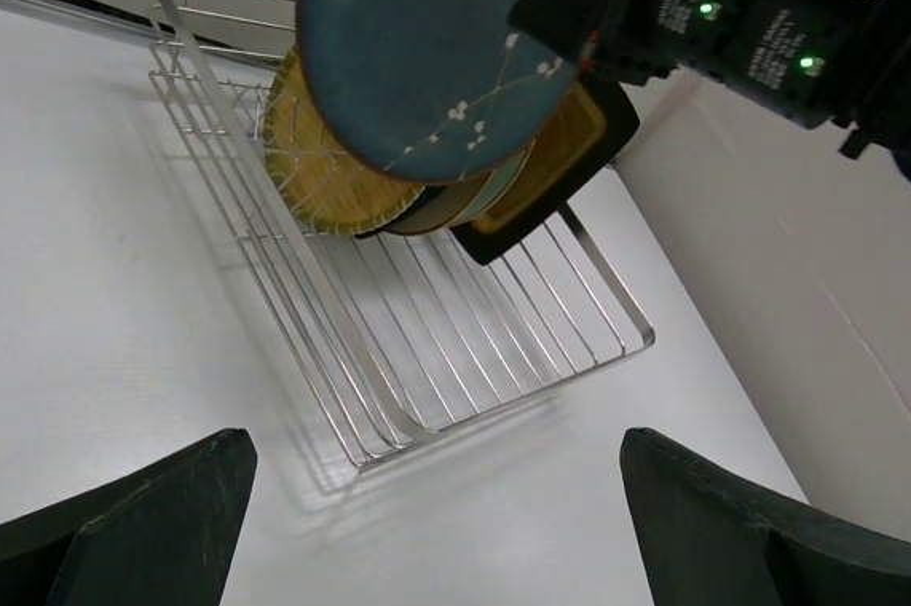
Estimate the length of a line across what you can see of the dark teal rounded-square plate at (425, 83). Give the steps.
Real span ≈ 18.4 cm
Edges: (307, 82), (571, 82)
Span in pixels = 571 − 307 = 264 px
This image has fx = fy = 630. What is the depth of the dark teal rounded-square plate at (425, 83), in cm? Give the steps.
Depth = focal length × real span ÷ span in pixels = 630 × 18.4 ÷ 264 = 43.9 cm
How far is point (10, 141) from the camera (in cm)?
41.8
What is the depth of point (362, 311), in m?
0.53
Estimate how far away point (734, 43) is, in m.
0.29
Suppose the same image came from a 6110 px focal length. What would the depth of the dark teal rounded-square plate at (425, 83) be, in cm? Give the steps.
Depth = focal length × real span ÷ span in pixels = 6110 × 18.4 ÷ 264 = 425.8 cm
